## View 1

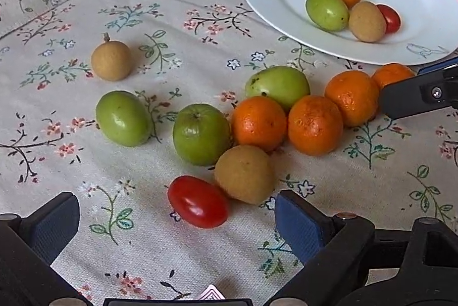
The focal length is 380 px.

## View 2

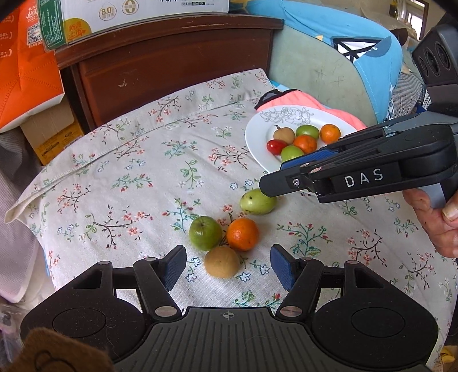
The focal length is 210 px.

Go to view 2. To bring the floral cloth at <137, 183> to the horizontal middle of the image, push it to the right.
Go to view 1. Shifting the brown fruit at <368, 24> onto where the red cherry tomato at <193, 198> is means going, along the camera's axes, 5 inches left, 4 inches down and 3 inches back.
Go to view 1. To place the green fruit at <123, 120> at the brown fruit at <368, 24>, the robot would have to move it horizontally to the right in the image.
